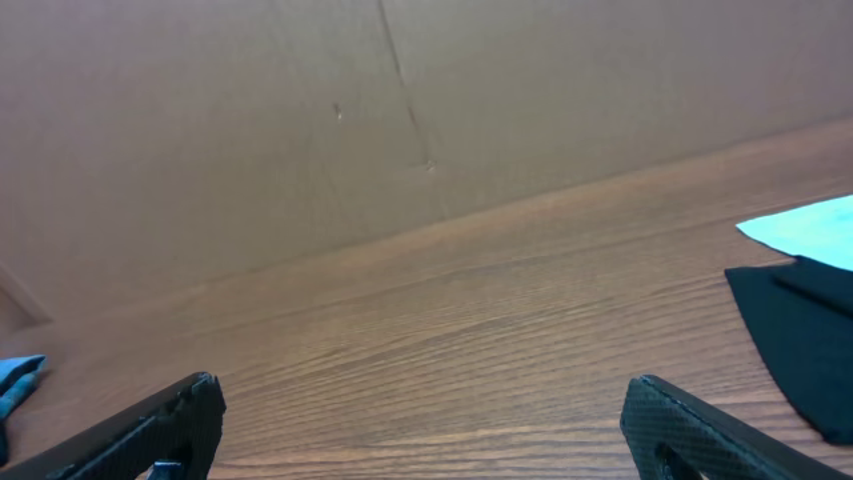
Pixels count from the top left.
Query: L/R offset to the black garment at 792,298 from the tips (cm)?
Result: 26.4 to the right
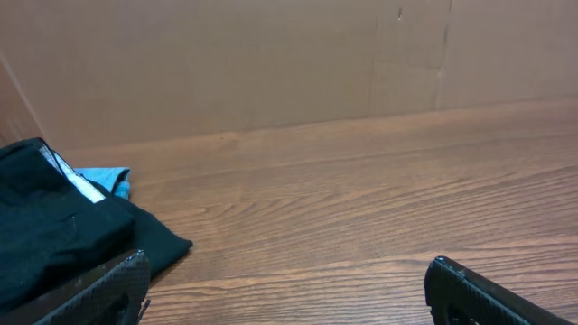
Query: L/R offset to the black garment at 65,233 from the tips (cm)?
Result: 20.5 to the left
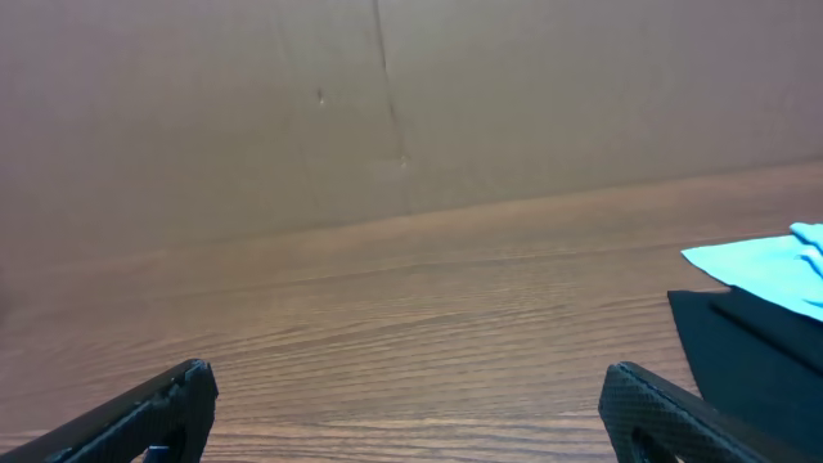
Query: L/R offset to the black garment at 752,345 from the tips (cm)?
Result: 24.9 to the right
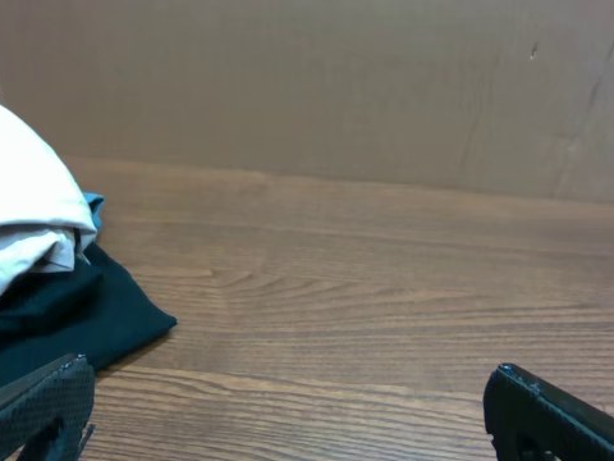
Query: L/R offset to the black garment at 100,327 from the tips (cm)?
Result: 13.4 to the left
